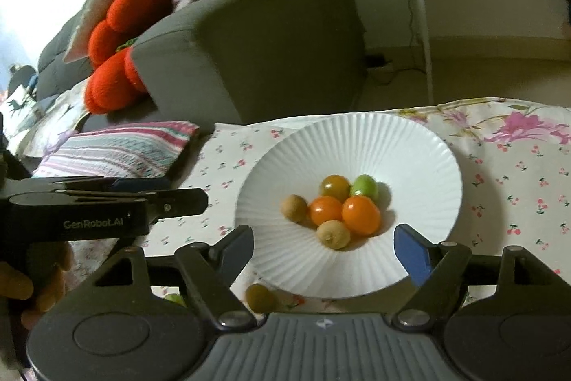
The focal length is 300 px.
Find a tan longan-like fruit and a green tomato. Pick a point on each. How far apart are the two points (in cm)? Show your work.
Tan longan-like fruit: pixel (293, 207), depth ≈ 27.7 cm
Green tomato: pixel (364, 186), depth ≈ 28.3 cm
Offset in the image plane ≈ 6.8 cm
Depth offset = 28.3 − 27.7 = 0.6 cm
Total distance = √(offset in the image plane² + depth offset²) = √(6.8² + 0.6²) = 6.8 cm
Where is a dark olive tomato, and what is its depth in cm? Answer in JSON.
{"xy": [334, 186], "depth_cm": 29.1}
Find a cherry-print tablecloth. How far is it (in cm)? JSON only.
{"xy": [570, 200], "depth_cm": 23.2}
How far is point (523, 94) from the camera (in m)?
0.877
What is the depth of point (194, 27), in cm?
35.2
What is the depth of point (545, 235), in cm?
22.0
